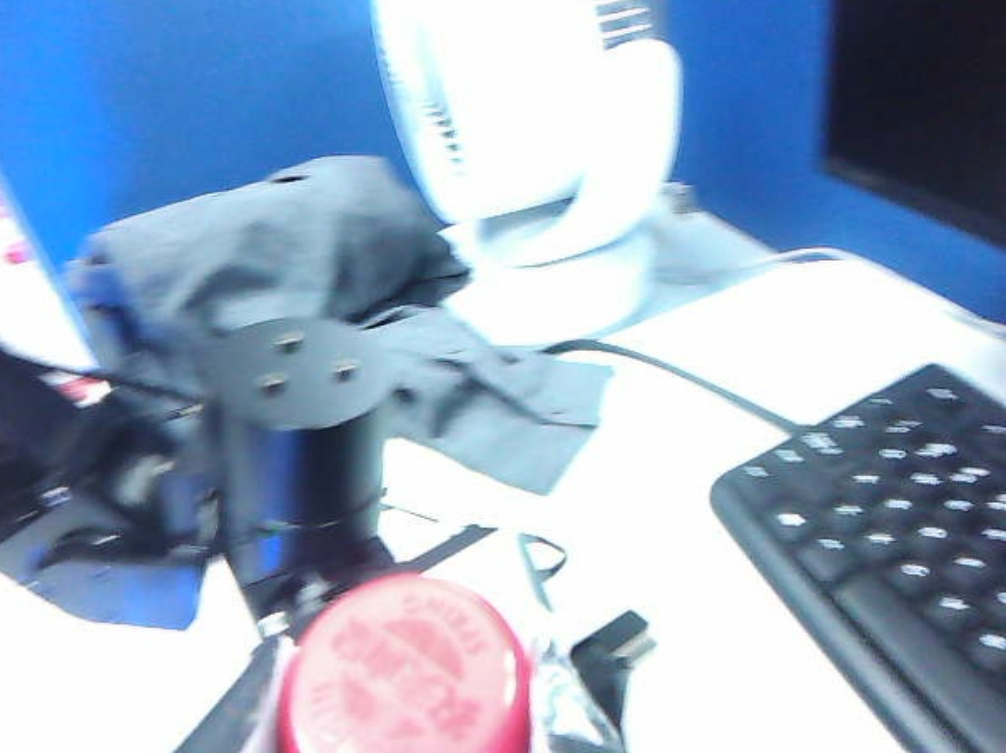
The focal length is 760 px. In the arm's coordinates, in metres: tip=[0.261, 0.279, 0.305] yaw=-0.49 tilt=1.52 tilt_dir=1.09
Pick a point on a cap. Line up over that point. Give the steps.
Cap: at (403, 673)
Where the gripper would land: (409, 645)
Error right in the picture ≈ 0.000 m
Error up in the picture ≈ -0.007 m
Picture right, in the arm's axes = (cos(yaw), sin(yaw)) = (cos(-0.49), sin(-0.49)) = (0.882, -0.471)
Picture up, in the arm's axes = (-sin(yaw), cos(yaw)) = (0.471, 0.882)
Move = error right × picture right + error up × picture up = 0.000 × (0.882, -0.471) + (-0.007) × (0.471, 0.882) = (-0.003, -0.006) m
Goal = tip + move = (0.261, 0.279) + (-0.003, -0.006) = (0.258, 0.273) m
Distance to move = √((-0.003)² + (-0.006)²) = 0.007 m
Lined up before moving (within 0.02 m)? 0.007 < 0.02, so yes
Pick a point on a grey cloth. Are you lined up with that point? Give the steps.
Grey cloth: at (273, 251)
Where the gripper would land: (409, 645)
Error right in the picture ≈ -0.147 m
Error up in the picture ≈ 0.368 m
Picture right, in the arm's axes = (cos(yaw), sin(yaw)) = (cos(-0.49), sin(-0.49)) = (0.882, -0.471)
Picture up, in the arm's axes = (-sin(yaw), cos(yaw)) = (0.471, 0.882)
Move = error right × picture right + error up × picture up = -0.147 × (0.882, -0.471) + 0.368 × (0.471, 0.882) = (0.044, 0.394) m
Goal = tip + move = (0.261, 0.279) + (0.044, 0.394) = (0.305, 0.673) m
Distance to move = √(0.044² + 0.394²) = 0.396 m
Lined up (within 0.02 m)? 0.396 ≥ 0.02, so no
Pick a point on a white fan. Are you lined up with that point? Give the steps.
White fan: at (520, 119)
Where the gripper would land: (409, 645)
Error right in the picture ≈ 0.014 m
Error up in the picture ≈ 0.433 m
Picture right, in the arm's axes = (cos(yaw), sin(yaw)) = (cos(-0.49), sin(-0.49)) = (0.882, -0.471)
Picture up, in the arm's axes = (-sin(yaw), cos(yaw)) = (0.471, 0.882)
Move = error right × picture right + error up × picture up = 0.014 × (0.882, -0.471) + 0.433 × (0.471, 0.882) = (0.216, 0.375) m
Goal = tip + move = (0.261, 0.279) + (0.216, 0.375) = (0.477, 0.654) m
Distance to move = √(0.216² + 0.375²) = 0.433 m
Lined up (within 0.02 m)? 0.433 ≥ 0.02, so no
